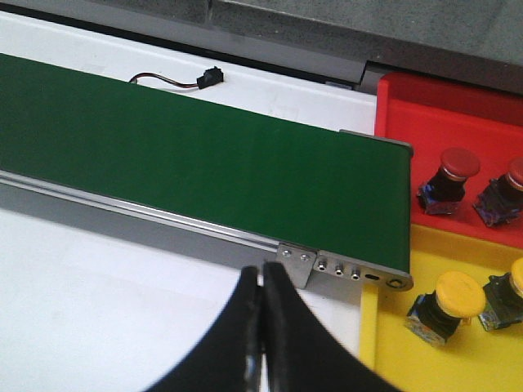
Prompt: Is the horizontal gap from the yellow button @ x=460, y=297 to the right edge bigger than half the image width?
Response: No.

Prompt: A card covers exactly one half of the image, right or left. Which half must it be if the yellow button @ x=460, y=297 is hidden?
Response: Right.

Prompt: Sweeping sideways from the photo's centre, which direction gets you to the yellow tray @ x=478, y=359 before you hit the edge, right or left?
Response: Right.

